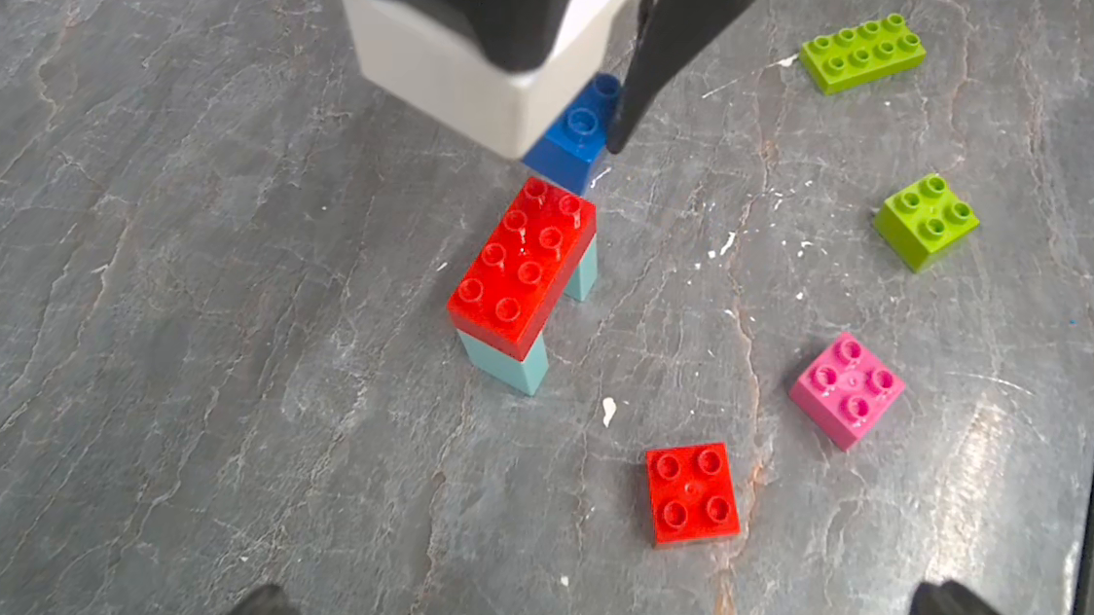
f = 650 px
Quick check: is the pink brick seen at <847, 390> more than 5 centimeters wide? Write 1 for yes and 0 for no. 0
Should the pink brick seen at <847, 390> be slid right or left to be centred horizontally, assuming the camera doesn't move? left
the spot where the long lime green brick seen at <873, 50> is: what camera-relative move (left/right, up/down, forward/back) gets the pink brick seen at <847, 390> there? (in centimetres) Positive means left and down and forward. (-5.4, -16.0, 10.5)
